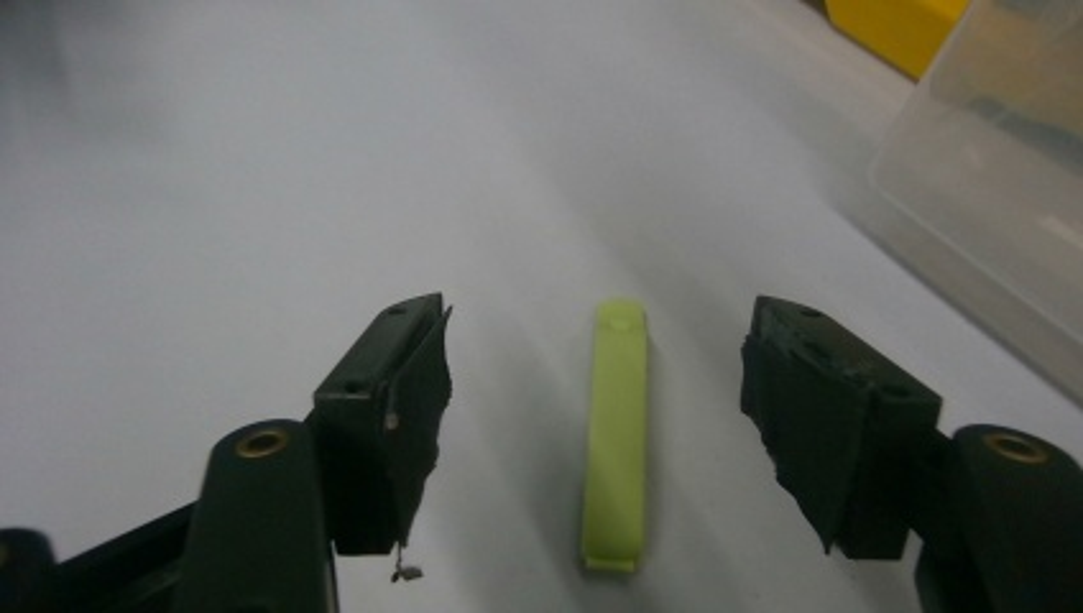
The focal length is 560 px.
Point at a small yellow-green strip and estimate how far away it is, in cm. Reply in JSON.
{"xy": [614, 501], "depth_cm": 12.2}
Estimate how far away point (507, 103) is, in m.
0.198
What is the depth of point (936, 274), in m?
0.154
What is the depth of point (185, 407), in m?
0.149
